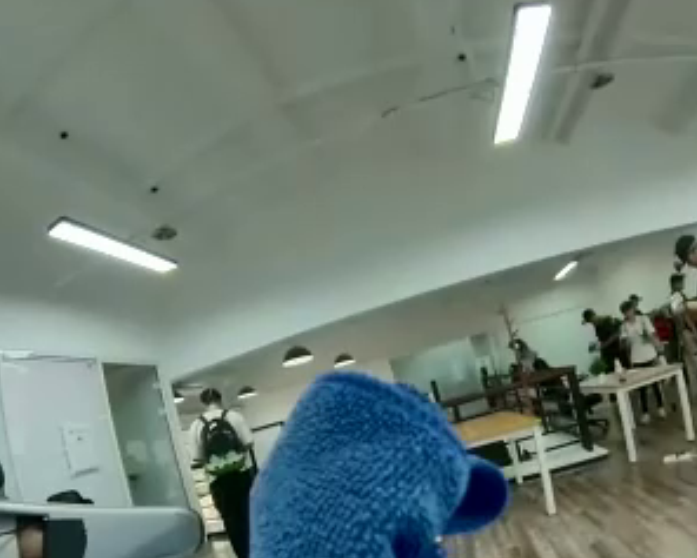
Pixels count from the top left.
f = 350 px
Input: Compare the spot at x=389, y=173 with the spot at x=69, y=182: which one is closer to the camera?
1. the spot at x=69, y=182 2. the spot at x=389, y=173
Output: 1. the spot at x=69, y=182
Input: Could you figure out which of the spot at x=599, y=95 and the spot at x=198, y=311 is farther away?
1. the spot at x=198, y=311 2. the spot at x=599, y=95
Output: 1. the spot at x=198, y=311
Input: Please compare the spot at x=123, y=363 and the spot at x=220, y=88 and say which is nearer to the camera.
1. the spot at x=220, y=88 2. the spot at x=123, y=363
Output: 1. the spot at x=220, y=88
